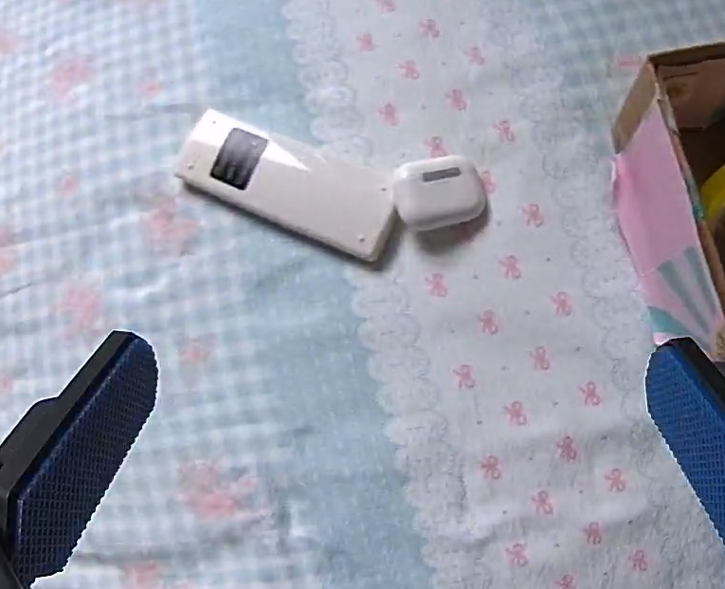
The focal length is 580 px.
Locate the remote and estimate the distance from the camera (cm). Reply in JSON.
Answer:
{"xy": [288, 198], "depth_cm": 37.6}

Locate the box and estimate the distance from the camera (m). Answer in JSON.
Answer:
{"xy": [665, 201], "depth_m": 0.287}

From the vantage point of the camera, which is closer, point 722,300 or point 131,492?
point 722,300

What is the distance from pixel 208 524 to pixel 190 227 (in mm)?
205

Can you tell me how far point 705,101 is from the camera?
1.031 feet

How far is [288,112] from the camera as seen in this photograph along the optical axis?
0.40m

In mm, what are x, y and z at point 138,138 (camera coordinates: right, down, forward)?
(-172, -112, 411)

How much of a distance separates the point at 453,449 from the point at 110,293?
0.845 ft

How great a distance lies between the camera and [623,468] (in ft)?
1.09

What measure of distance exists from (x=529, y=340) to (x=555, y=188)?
0.335 ft

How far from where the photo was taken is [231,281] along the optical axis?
0.39m

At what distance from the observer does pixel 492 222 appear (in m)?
0.37

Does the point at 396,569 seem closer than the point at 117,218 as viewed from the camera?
Yes

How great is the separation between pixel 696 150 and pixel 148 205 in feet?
1.29

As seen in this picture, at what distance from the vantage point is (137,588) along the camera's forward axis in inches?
13.97

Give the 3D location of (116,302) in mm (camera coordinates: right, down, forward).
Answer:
(-177, 11, 395)

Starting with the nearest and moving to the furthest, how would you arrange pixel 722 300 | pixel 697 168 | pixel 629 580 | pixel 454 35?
1. pixel 722 300
2. pixel 629 580
3. pixel 697 168
4. pixel 454 35

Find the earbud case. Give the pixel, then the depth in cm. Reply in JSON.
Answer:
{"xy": [440, 193], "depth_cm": 35.6}

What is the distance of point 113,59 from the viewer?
1.397ft

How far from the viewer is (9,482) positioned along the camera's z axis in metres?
0.07
